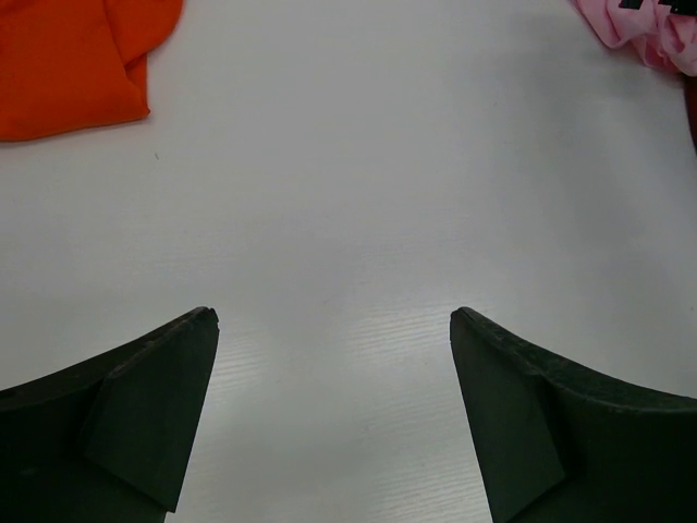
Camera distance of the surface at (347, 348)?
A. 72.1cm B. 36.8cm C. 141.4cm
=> B. 36.8cm
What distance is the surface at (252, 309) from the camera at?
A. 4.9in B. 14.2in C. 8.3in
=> B. 14.2in
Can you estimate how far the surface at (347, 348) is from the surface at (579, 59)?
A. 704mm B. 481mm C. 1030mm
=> B. 481mm
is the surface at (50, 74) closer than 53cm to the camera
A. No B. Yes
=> B. Yes
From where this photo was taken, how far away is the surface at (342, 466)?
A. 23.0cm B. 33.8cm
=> B. 33.8cm
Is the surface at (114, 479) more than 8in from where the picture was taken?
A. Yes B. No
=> B. No
